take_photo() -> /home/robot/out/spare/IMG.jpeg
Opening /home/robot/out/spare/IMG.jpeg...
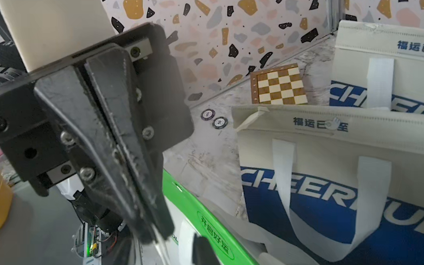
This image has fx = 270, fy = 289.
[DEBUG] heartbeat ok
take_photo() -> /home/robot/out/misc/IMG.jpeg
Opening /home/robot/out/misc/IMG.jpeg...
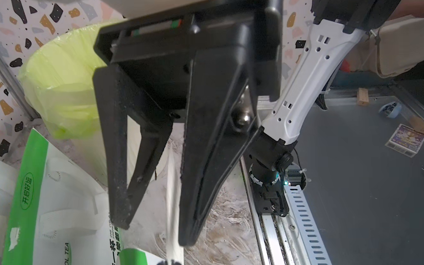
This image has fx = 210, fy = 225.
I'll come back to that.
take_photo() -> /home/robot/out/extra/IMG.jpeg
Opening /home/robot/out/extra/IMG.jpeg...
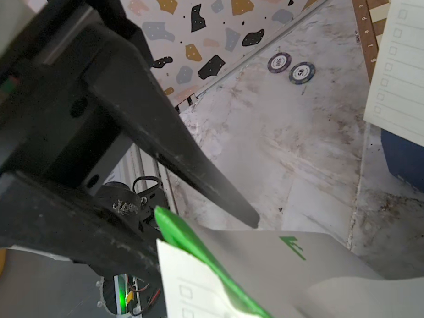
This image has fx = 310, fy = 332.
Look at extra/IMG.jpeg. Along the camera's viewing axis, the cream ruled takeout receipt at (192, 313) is 9.4cm out.
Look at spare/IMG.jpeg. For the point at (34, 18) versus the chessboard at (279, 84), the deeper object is the chessboard at (279, 84).
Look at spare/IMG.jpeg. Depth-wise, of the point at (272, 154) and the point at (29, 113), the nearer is the point at (29, 113).
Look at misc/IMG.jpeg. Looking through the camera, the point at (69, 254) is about 24.0cm away.
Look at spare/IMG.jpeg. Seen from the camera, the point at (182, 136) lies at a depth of 15.9cm.
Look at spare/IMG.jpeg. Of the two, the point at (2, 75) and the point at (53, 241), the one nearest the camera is the point at (2, 75).
